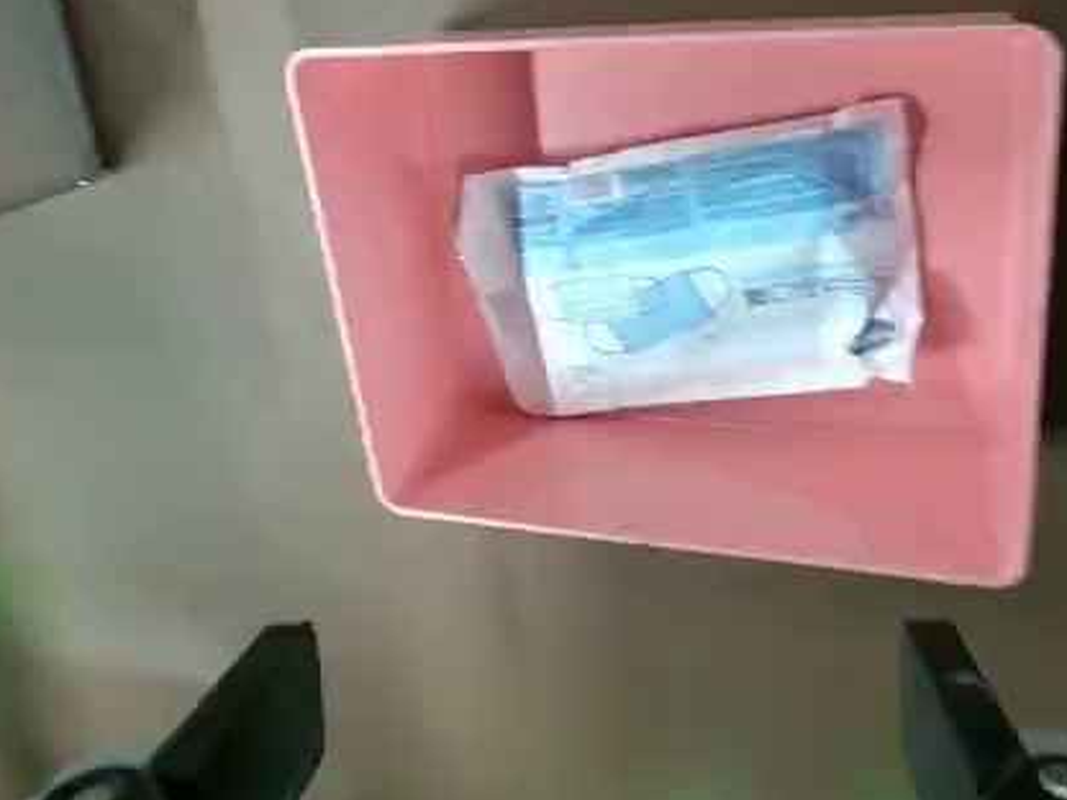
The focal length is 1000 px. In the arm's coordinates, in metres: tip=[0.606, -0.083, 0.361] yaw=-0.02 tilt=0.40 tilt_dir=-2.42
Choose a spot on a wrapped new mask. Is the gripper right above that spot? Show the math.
Wrapped new mask: at (696, 291)
Spot straight below the gripper: (877, 134)
Error right in the picture: about -0.084 m
Error up in the picture: about -0.085 m
Picture right, in the arm's axes = (cos(yaw), sin(yaw)) = (cos(-0.02), sin(-0.02)) = (1.000, -0.020)
Picture up, in the arm's axes = (-sin(yaw), cos(yaw)) = (0.020, 1.000)
Move = error right * picture right + error up * picture up = -0.084 * (1.000, -0.020) + (-0.085) * (0.020, 1.000) = (-0.086, -0.083) m
Target = tip + move = (0.606, -0.083) + (-0.086, -0.083) = (0.520, -0.166) m
Distance to move = sqrt((-0.086)^2 + (-0.083)^2) = 0.120 m
Lined up (within 0.02 m)? 0.120 >= 0.02, so no
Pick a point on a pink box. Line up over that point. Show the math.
Pink box: at (991, 316)
Spot straight below the gripper: (877, 134)
Error right in the picture: about 0.060 m
Error up in the picture: about -0.089 m
Picture right, in the arm's axes = (cos(yaw), sin(yaw)) = (cos(-0.02), sin(-0.02)) = (1.000, -0.020)
Picture up, in the arm's axes = (-sin(yaw), cos(yaw)) = (0.020, 1.000)
Move = error right * picture right + error up * picture up = 0.060 * (1.000, -0.020) + (-0.089) * (0.020, 1.000) = (0.058, -0.090) m
Target = tip + move = (0.606, -0.083) + (0.058, -0.090) = (0.664, -0.173) m
Distance to move = sqrt(0.058^2 + (-0.090)^2) = 0.107 m
Already lined up (within 0.02 m)? 0.107 >= 0.02, so no
